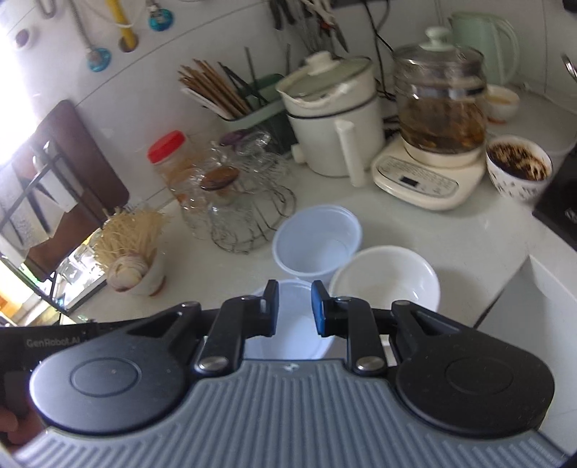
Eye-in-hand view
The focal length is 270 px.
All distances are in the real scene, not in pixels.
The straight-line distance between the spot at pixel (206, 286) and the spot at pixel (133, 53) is 50.7 centimeters.
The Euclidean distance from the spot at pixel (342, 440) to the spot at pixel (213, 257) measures 44.6 centimeters.
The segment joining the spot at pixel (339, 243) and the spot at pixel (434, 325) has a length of 31.0 centimeters.
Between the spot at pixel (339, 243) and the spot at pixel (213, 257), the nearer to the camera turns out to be the spot at pixel (339, 243).
